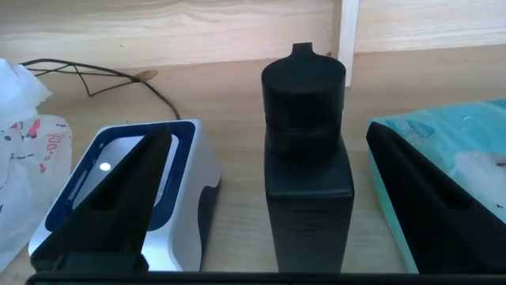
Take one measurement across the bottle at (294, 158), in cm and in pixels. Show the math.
True span: about 3.4 cm
Edges: (264, 160), (347, 155)
Span in the image = sqrt((347 - 264)^2 + (160 - 155)^2) = 83 px
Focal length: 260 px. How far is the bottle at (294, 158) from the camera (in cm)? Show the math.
Distance = focal length * true span / span in the image = 260 * 3.4 / 83 = 10.7 cm
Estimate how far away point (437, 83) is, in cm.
31.0
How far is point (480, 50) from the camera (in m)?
0.346
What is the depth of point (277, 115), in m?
0.094
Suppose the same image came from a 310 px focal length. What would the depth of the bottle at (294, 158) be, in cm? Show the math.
Distance = focal length * true span / span in the image = 310 * 3.4 / 83 = 12.7 cm
